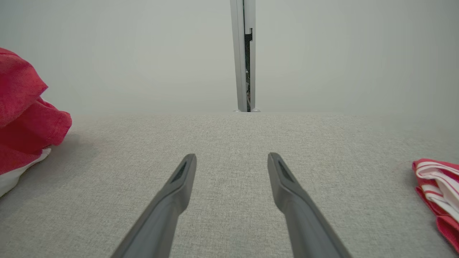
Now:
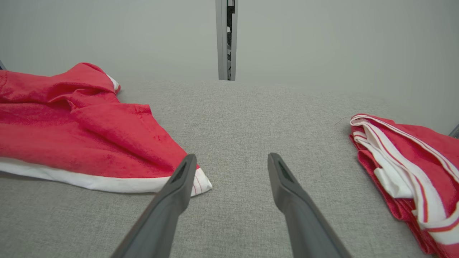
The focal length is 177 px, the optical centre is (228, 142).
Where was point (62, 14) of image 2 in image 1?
[88, 56]
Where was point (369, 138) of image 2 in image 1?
[447, 196]
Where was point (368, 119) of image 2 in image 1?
[441, 170]
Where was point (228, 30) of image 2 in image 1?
[246, 58]
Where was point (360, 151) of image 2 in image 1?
[439, 217]
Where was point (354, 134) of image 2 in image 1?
[424, 188]
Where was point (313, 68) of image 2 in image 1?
[339, 89]
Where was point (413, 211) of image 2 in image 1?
out of view
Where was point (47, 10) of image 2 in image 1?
[73, 53]
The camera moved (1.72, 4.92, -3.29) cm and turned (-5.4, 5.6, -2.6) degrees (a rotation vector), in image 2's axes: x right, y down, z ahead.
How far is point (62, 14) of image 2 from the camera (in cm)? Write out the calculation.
In image 1: (88, 56)
Lens distortion: too large to triangulate
Estimated depth ≈ 59.2 cm
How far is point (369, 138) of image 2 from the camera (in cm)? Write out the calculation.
In image 1: (447, 196)
Lens distortion: too large to triangulate
Estimated depth ≈ 20.8 cm
